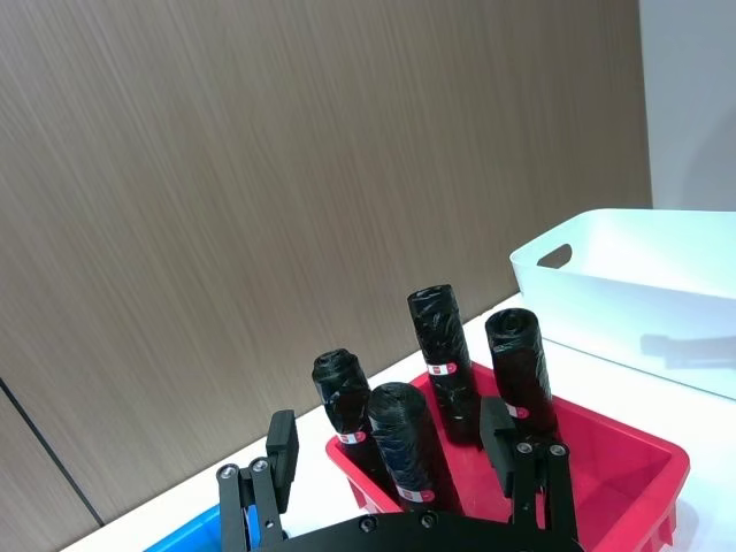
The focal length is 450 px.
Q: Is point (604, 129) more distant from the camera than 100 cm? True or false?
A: false
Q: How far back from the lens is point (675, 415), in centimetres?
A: 43.0
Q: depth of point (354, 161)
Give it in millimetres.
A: 578
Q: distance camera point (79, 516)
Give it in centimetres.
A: 50.7
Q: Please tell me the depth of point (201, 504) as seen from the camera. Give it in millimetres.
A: 512
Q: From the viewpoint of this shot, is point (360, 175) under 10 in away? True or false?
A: false
